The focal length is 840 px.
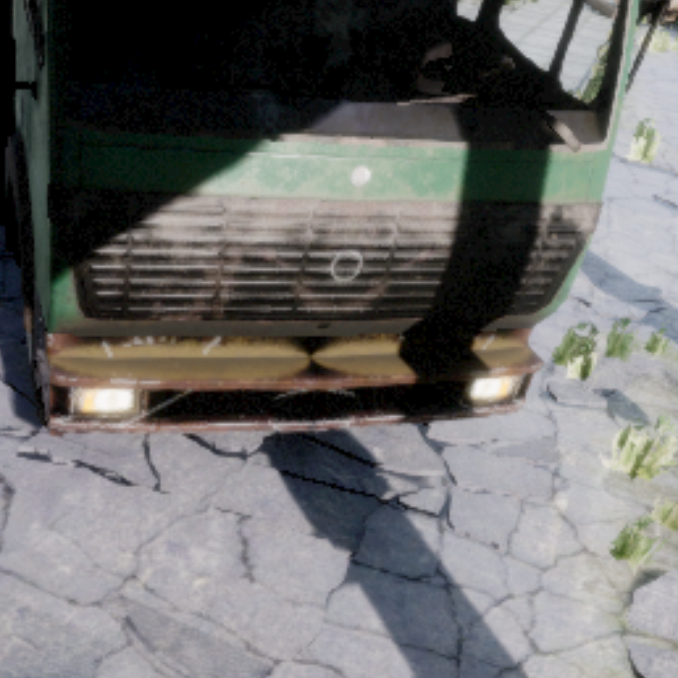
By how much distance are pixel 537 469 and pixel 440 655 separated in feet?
7.41

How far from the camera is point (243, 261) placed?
4.20 meters

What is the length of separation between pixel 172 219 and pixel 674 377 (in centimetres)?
616

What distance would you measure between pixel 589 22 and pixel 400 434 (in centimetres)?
2539

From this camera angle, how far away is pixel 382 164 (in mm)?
4350

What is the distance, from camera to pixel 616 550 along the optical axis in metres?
5.96

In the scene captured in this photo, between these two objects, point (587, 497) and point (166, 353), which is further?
point (587, 497)

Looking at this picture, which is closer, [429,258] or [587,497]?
[429,258]

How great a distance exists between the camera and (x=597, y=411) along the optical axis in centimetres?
781

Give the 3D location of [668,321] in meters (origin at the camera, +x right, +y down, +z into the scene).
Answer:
(3.05, -0.04, 8.99)

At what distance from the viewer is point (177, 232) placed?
158 inches

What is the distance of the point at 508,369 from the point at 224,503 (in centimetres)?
195

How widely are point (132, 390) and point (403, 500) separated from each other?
94.5 inches

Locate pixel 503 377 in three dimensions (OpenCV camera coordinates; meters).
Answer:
(0.92, 0.28, 5.30)

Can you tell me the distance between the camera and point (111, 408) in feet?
14.3

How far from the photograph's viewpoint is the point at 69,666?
158 inches

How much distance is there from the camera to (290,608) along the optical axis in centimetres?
480

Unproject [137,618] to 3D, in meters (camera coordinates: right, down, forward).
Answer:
(-1.12, 1.57, 4.42)

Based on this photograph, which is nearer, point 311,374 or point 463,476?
point 311,374

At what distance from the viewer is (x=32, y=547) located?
15.7 ft

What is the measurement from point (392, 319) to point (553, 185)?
1.02 metres
